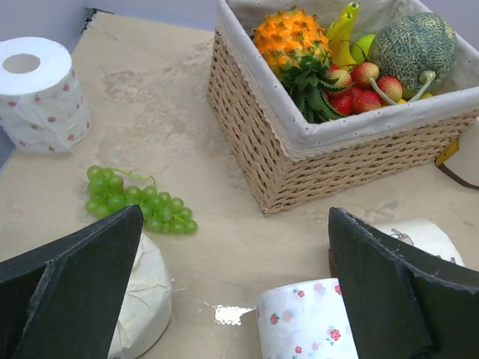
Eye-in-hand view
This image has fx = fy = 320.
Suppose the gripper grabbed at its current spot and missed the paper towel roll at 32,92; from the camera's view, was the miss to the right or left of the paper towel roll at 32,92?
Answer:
Right
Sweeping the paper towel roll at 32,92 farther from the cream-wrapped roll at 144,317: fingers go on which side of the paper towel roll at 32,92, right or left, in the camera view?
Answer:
Right
